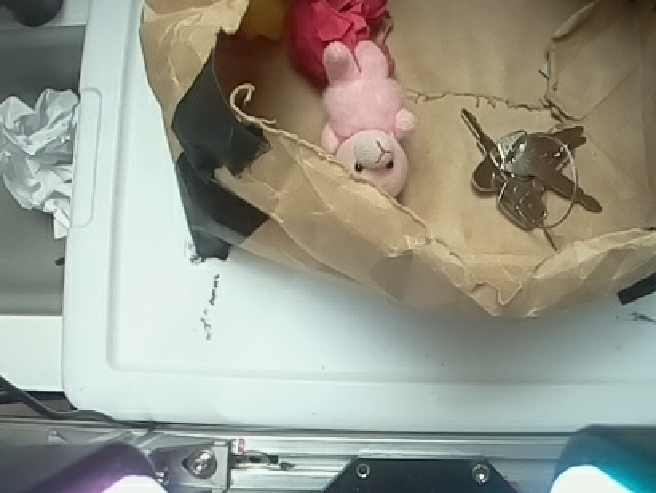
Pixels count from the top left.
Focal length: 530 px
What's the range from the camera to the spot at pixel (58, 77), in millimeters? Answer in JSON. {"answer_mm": 357}
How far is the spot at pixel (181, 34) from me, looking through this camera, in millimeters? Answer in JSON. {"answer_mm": 188}
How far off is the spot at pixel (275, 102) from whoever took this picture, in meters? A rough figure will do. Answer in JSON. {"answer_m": 0.30}
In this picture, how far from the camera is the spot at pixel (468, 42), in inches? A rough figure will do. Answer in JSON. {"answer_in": 12}
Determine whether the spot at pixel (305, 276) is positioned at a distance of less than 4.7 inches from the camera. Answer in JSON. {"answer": false}
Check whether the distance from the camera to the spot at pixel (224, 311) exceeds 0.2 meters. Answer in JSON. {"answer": true}
